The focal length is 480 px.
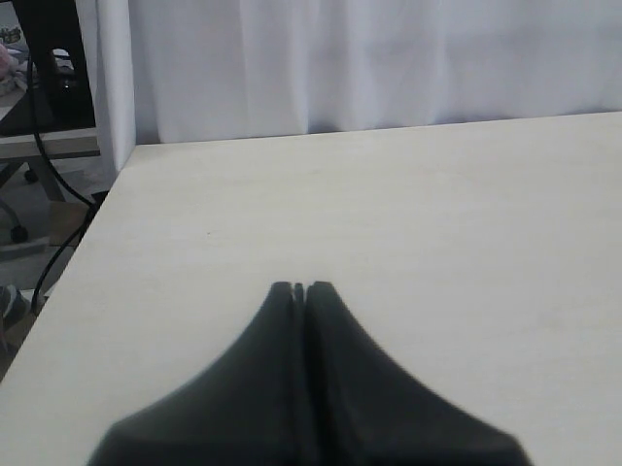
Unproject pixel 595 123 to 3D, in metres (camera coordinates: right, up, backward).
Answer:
(0.396, 0.121, -0.668)

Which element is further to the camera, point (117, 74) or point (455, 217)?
point (117, 74)

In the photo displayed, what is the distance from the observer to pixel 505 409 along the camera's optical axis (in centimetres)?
30.7

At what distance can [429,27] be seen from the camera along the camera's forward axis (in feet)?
2.107

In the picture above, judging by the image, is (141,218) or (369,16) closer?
(141,218)

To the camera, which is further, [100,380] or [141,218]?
[141,218]

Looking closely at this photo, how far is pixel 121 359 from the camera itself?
0.356m

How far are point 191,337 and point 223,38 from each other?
1.320ft

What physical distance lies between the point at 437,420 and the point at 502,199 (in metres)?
0.495

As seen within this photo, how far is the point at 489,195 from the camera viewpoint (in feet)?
1.720

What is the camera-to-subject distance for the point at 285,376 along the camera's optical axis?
7.3 centimetres

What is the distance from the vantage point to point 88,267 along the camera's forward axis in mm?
450

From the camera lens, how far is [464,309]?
0.382 m

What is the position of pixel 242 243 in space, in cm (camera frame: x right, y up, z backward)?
(-6.6, -3.1, -47.2)

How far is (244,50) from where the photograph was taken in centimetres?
62.6

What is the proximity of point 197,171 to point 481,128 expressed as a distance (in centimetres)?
39.5

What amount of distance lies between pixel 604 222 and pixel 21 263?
1.609 m

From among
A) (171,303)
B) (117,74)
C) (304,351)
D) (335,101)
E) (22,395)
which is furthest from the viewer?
(335,101)

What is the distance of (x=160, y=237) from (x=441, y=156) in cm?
35.4

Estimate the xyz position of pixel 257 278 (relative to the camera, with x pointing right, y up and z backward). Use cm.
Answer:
(-4.6, -6.0, -42.6)

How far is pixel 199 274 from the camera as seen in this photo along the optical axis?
0.435 meters

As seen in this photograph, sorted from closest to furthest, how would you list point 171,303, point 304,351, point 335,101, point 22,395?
point 304,351 → point 22,395 → point 171,303 → point 335,101

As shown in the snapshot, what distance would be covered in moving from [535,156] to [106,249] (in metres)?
0.506
